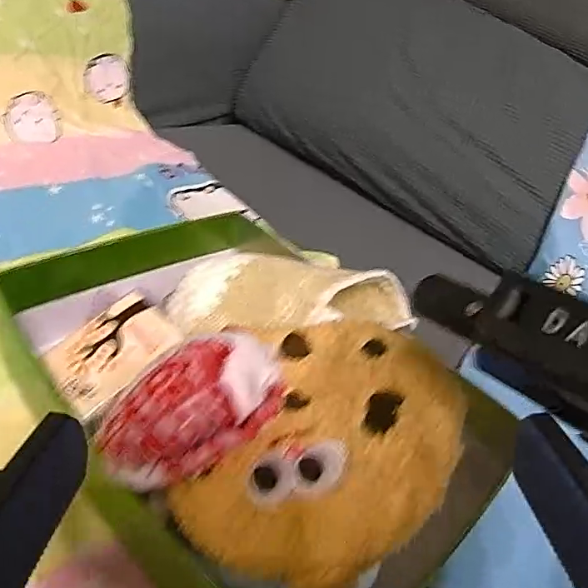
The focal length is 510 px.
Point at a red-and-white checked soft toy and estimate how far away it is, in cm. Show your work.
Location: (179, 420)
Edge pixels: (157, 361), (224, 454)
Span in the image = sqrt((224 - 157)^2 + (454 - 361)^2) = 115 px
Physical span ≈ 3.9 cm
Distance = focal length * physical span / span in the image = 510 * 3.9 / 115 = 17.3 cm
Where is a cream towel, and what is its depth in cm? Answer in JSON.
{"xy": [287, 286], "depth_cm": 26.7}
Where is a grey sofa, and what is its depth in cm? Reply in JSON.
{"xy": [429, 103], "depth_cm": 67.2}
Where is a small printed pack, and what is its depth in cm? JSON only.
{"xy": [112, 345], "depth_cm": 24.3}
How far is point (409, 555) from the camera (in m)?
0.25
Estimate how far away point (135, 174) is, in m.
0.54
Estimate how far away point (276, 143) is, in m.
0.81
